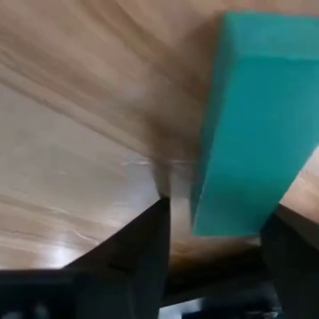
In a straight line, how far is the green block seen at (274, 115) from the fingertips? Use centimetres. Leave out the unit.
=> 5.9
